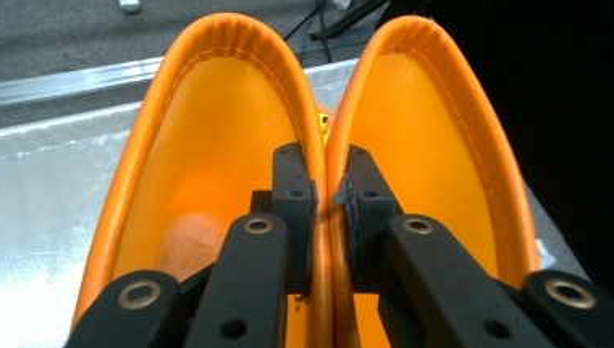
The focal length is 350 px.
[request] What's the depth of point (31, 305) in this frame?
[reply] Maybe 0.226 meters.
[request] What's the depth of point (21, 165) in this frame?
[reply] Maybe 0.251 meters.
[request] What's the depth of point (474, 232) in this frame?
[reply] Maybe 0.184 meters.
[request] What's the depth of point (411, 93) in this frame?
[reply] Maybe 0.191 meters.
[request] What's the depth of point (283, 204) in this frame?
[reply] Maybe 0.084 meters.
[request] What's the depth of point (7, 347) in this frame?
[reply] Maybe 0.216 meters.
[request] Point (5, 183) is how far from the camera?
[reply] Approximately 0.244 meters.
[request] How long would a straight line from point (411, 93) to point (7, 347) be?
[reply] They're about 0.293 meters apart.
